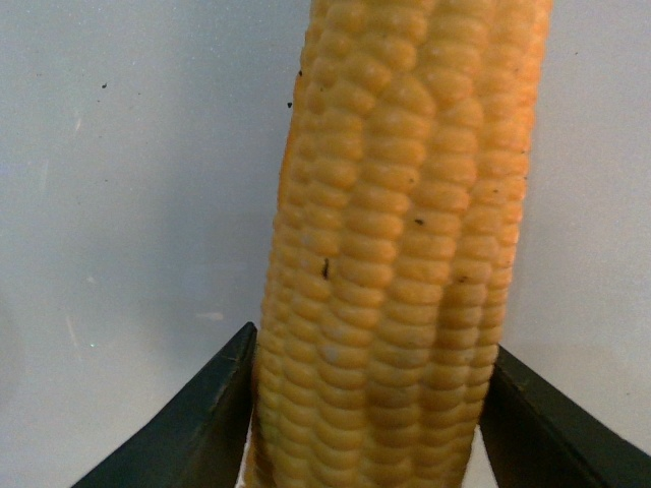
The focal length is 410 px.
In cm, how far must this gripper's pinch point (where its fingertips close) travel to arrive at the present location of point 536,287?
5.4

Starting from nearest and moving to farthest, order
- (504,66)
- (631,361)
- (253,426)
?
(504,66), (253,426), (631,361)

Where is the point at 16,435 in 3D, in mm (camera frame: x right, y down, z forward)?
(-106, 64, 138)

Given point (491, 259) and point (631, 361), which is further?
point (631, 361)

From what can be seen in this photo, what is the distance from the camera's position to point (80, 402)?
13.4 cm

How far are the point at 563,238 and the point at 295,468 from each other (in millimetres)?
89

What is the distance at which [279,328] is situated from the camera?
7.6 cm

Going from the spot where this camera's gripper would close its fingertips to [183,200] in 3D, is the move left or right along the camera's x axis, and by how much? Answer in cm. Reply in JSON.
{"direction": "left", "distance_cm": 4.8}

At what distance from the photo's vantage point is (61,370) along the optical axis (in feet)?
0.434

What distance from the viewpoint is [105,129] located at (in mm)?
113

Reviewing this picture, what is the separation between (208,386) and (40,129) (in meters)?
0.094

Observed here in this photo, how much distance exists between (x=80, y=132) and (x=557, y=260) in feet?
0.454

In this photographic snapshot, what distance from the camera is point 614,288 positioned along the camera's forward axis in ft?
0.365

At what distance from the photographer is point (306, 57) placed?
6.9 centimetres

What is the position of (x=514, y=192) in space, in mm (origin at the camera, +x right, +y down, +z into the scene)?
(31, -9, 67)

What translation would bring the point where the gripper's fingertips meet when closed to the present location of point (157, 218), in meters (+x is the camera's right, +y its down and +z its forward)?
(-0.057, -0.031, 0.016)

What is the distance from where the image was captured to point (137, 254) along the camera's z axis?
120 millimetres

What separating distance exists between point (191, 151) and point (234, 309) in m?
0.047

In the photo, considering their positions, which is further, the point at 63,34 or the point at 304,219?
the point at 63,34

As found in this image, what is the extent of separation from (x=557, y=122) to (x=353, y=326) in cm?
8.0

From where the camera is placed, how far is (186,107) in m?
0.109

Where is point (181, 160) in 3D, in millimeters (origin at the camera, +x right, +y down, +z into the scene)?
(-40, -25, 112)

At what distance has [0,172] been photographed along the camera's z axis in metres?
0.118

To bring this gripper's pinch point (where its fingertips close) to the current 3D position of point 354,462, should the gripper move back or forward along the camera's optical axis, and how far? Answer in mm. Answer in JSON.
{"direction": "back", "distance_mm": 28}

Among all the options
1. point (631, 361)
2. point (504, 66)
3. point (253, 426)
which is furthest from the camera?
point (631, 361)

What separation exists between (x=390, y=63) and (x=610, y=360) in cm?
10.8

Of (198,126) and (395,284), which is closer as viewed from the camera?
(395,284)
